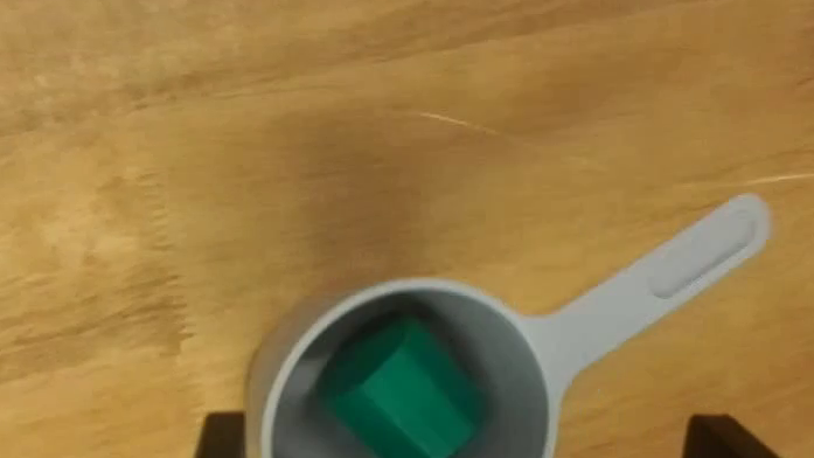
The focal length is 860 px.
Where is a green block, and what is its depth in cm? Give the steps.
Position in the image: (399, 393)
Edge pixels: (350, 340), (459, 449)
Span in the image = √((459 − 350)² + (449 − 340)²) = 154 px
Actual span ≈ 4.7 cm
Distance = focal length × actual span ÷ span in the image = 860 × 4.7 ÷ 154 = 26.2 cm
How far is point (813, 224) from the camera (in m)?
0.34
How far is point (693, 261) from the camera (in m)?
0.32
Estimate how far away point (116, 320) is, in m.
0.27
